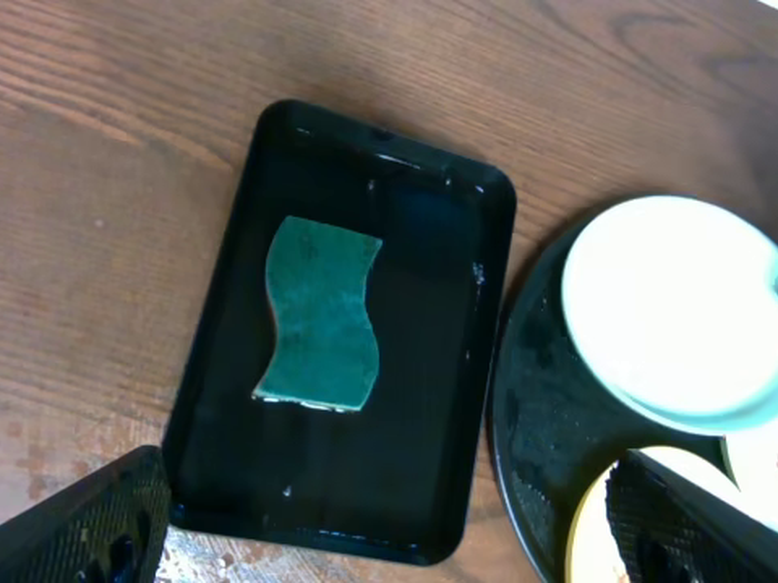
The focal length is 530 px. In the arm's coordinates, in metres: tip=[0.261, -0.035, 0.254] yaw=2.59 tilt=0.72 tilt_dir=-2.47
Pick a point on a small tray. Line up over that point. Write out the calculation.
Small tray: at (347, 483)
Going straight down, the gripper lands at: (271, 426)
Error right in the image: about 0.051 m
Error up in the image: about -0.038 m
Image right, in the arm's axes = (cos(yaw), sin(yaw)) = (cos(2.59), sin(2.59)) = (-0.852, 0.524)
Image up, in the arm's axes = (-sin(yaw), cos(yaw)) = (-0.524, -0.852)
Move = error right * image right + error up * image up = 0.051 * (-0.852, 0.524) + (-0.038) * (-0.524, -0.852) = (-0.024, 0.059) m
Target = tip + move = (0.261, -0.035) + (-0.024, 0.059) = (0.237, 0.024) m
Length of the move = sqrt((-0.024)^2 + 0.059^2) = 0.064 m
Lined up before the move (within 0.02 m)? 0.064 >= 0.02, so no
